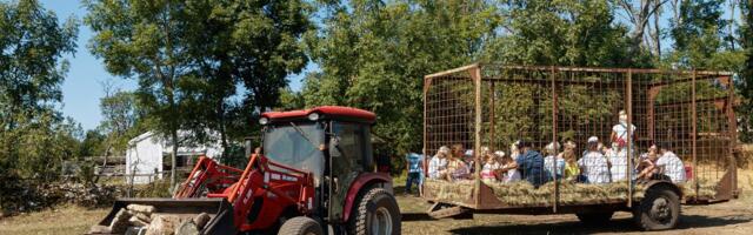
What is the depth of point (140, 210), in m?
7.809
